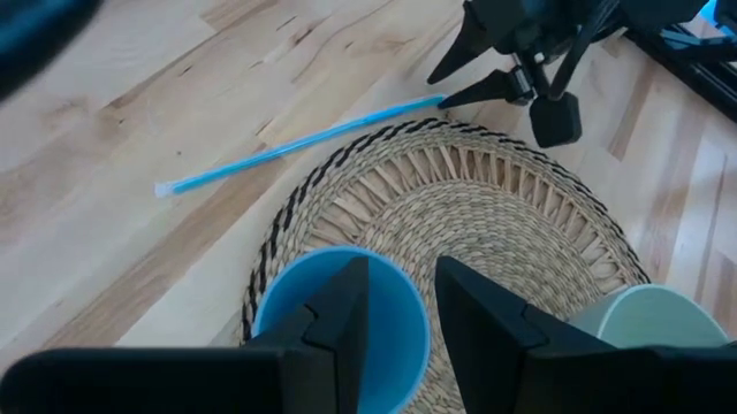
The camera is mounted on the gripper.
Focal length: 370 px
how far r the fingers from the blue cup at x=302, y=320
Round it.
2 inches
